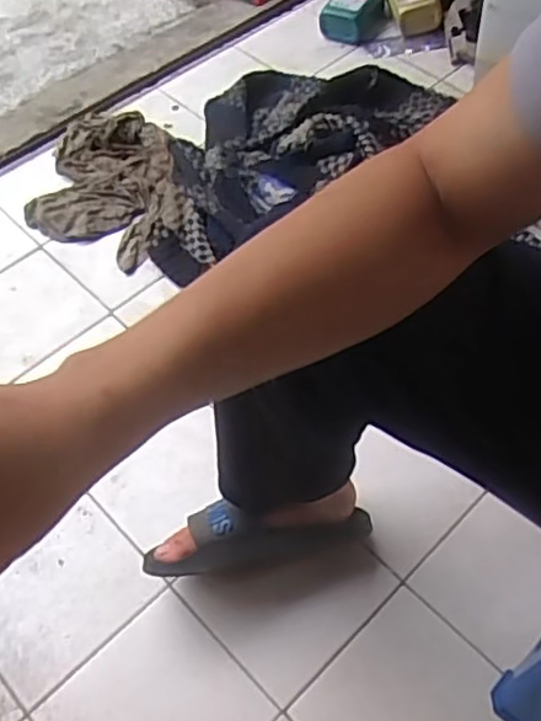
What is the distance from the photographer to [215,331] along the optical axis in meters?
0.323

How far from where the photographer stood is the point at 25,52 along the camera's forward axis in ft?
5.105

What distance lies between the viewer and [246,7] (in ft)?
5.011

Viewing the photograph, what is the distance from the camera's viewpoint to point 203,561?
2.570 ft

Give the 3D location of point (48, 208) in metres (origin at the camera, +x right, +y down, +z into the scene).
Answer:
(-0.355, -0.245, 1.198)

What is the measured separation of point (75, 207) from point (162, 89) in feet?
1.057

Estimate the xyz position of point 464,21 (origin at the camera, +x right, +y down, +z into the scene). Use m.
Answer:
(0.362, -0.631, 1.321)

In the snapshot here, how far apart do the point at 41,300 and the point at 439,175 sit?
0.867 m

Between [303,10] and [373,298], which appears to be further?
[303,10]

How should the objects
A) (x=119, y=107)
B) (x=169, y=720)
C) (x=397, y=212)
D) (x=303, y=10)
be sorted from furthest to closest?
1. (x=303, y=10)
2. (x=119, y=107)
3. (x=169, y=720)
4. (x=397, y=212)

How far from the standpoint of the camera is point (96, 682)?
0.816 metres

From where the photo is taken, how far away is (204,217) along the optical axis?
1.138 metres

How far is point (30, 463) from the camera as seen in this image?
0.272 metres

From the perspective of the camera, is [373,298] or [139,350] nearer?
[139,350]

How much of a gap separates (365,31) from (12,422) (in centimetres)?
131.0

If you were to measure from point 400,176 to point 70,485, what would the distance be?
0.222 metres

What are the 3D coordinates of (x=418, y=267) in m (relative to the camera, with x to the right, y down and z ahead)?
(0.079, -0.049, 0.379)

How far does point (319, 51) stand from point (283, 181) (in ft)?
1.417

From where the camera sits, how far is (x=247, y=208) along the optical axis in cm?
111.5

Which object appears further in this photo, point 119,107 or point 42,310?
point 119,107

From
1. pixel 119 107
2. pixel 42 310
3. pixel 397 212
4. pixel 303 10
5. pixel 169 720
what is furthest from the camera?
pixel 303 10

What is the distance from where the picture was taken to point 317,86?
1.292 metres

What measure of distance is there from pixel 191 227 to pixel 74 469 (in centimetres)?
89.8
